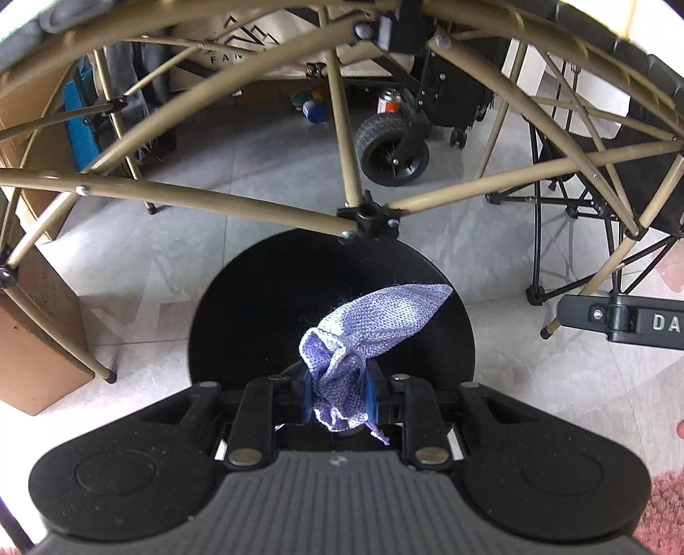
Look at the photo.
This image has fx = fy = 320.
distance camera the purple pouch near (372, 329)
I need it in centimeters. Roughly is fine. 16 cm
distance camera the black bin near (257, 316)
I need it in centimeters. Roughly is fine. 31 cm
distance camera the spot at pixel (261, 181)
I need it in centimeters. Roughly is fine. 75 cm
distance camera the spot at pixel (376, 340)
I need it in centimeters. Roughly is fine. 15 cm
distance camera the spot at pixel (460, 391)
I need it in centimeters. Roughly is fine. 9 cm
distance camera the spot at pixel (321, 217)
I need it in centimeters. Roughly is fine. 22 cm
